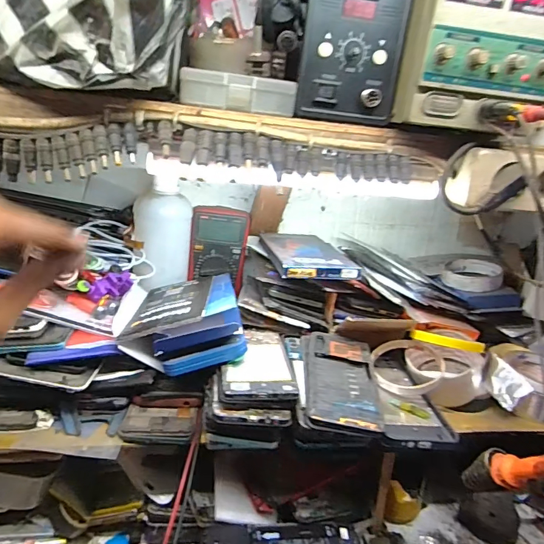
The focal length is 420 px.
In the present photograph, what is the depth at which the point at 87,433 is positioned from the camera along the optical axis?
1.361ft

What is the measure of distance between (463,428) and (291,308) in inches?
9.49

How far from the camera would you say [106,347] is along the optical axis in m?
0.437

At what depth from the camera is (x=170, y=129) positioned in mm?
364

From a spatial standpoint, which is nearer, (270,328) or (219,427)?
(219,427)

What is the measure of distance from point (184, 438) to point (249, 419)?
90mm

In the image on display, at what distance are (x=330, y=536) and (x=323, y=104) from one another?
16.91 inches

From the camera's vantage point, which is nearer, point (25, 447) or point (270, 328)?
point (25, 447)

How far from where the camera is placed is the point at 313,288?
0.536m

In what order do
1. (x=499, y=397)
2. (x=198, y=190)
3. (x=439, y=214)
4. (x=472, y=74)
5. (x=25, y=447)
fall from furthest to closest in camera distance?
(x=439, y=214) > (x=198, y=190) > (x=499, y=397) > (x=25, y=447) > (x=472, y=74)

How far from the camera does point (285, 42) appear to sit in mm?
396

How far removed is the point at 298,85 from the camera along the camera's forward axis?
39.3cm

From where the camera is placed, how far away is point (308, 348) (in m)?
0.491

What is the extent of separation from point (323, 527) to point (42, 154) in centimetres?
45.2

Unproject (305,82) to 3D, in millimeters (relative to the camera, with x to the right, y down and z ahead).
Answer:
(32, -178, 393)

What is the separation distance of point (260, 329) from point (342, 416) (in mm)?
174

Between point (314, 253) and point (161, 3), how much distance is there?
1.080ft

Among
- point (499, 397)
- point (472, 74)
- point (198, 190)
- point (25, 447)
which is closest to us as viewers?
point (472, 74)

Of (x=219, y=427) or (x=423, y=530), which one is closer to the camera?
(x=219, y=427)

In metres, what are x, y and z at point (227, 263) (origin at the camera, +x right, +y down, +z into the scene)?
(-0.069, -0.014, 0.648)

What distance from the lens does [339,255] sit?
0.552 meters

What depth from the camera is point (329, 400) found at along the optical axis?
1.353 feet

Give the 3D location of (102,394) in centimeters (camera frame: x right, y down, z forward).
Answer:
(-17.9, 12.9, 44.2)
